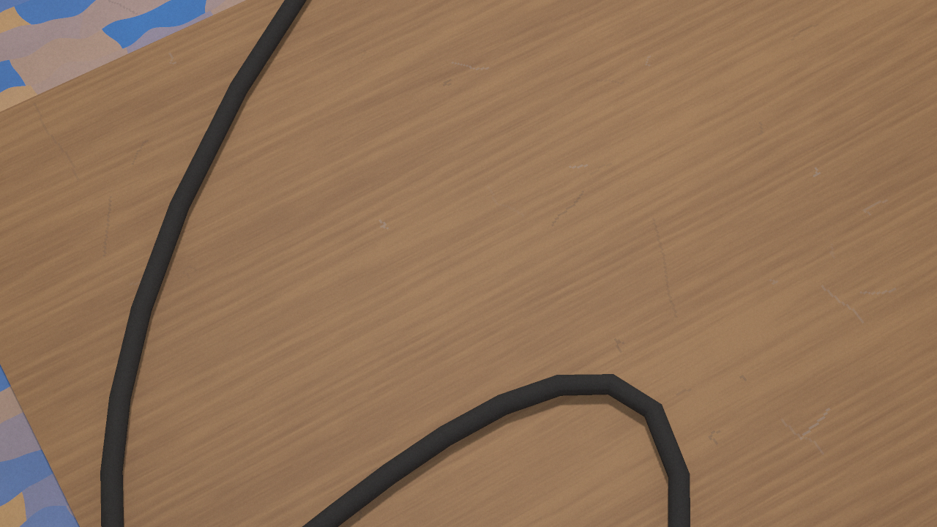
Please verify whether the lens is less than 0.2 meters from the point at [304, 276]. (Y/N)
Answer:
N.
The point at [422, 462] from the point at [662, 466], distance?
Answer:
About 0.055 meters.
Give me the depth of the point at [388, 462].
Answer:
About 0.372 meters.
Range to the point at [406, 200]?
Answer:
About 0.408 meters.
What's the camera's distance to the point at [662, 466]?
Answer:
About 0.376 meters.
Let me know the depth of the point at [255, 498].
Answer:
About 0.372 meters.
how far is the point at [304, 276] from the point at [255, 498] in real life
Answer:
About 0.057 meters.
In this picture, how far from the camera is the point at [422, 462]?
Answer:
About 0.373 meters.
